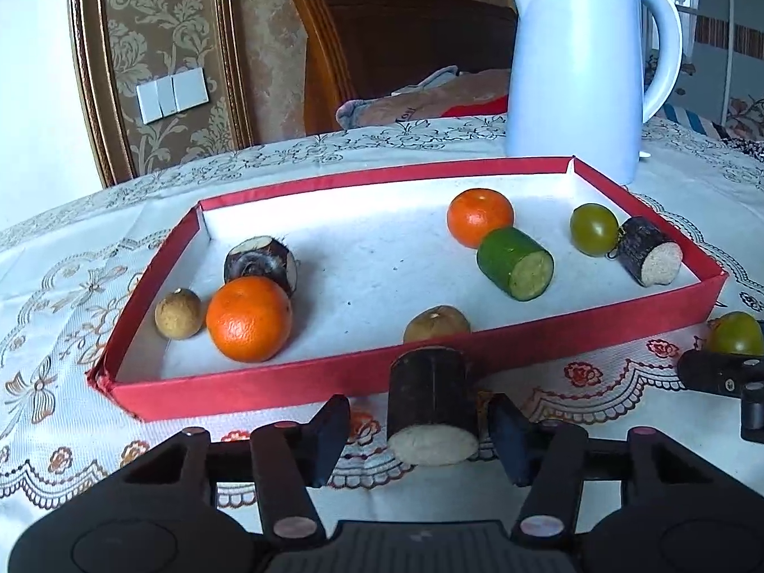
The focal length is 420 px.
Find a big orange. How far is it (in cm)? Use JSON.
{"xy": [250, 313], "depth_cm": 18.0}
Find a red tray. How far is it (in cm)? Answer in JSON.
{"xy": [284, 381], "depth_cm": 15.9}
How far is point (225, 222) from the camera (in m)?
0.299
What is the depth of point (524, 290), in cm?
21.9
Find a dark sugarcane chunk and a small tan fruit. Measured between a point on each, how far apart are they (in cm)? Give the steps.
Dark sugarcane chunk: pixel (431, 412), depth ≈ 13.7 cm
Small tan fruit: pixel (178, 311), depth ≈ 19.8 cm
Offset across the image ≈ 13.5 cm
Depth offset = 19.8 - 13.7 = 6.1 cm
Distance = √(offset across the image² + depth offset²) = √(13.5² + 6.1²) = 14.8 cm
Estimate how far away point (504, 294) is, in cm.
23.3
